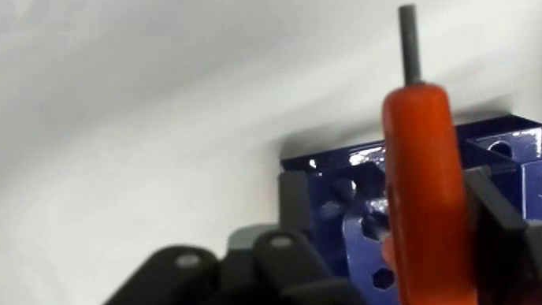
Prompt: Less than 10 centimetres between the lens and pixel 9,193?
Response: no

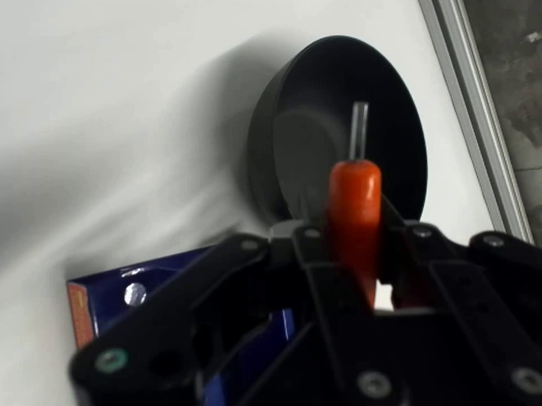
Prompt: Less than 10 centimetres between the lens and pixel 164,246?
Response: no

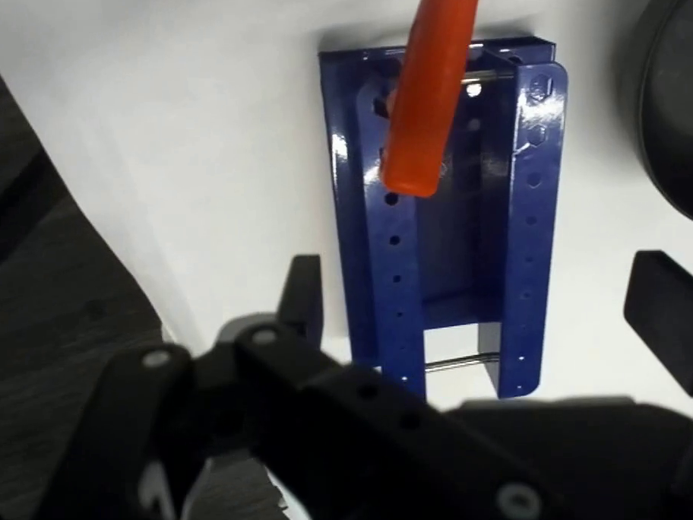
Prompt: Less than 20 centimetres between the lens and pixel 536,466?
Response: yes

